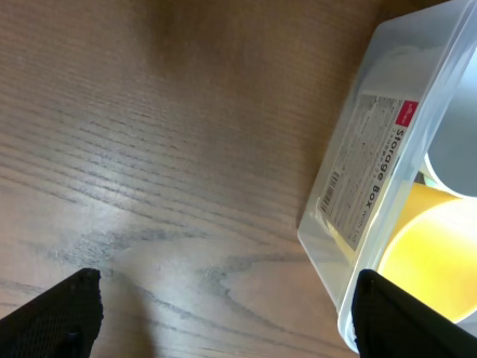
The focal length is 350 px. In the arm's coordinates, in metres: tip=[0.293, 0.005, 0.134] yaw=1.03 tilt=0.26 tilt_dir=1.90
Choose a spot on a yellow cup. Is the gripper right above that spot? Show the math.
Yellow cup: at (444, 261)
Going straight down, the gripper lands at: (184, 157)
Gap right in the image: about 0.145 m
Gap up in the image: about -0.049 m
Image right, in the arm's axes = (cos(yaw), sin(yaw)) = (cos(1.03), sin(1.03)) = (0.515, 0.857)
Image up, in the arm's axes = (-sin(yaw), cos(yaw)) = (-0.857, 0.515)
Move = gap right * image right + gap up * image up = 0.145 * (0.515, 0.857) + (-0.049) * (-0.857, 0.515) = (0.117, 0.099) m
New position = tip + move = (0.293, 0.005) + (0.117, 0.099) = (0.410, 0.104) m
Distance to move = sqrt(0.117^2 + 0.099^2) = 0.153 m
Lined up (within 0.02 m)? 0.153 >= 0.02, so no
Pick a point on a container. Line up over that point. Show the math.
Container: at (391, 116)
Going straight down, the gripper lands at: (184, 157)
Gap right in the image: about 0.100 m
Gap up in the image: about 0.035 m
Image right, in the arm's axes = (cos(yaw), sin(yaw)) = (cos(1.03), sin(1.03)) = (0.515, 0.857)
Image up, in the arm's axes = (-sin(yaw), cos(yaw)) = (-0.857, 0.515)
Move = gap right * image right + gap up * image up = 0.100 * (0.515, 0.857) + 0.035 * (-0.857, 0.515) = (0.022, 0.104) m
New position = tip + move = (0.293, 0.005) + (0.022, 0.104) = (0.315, 0.109) m
Distance to move = sqrt(0.022^2 + 0.104^2) = 0.106 m
Lined up already (within 0.02 m)? 0.106 >= 0.02, so no
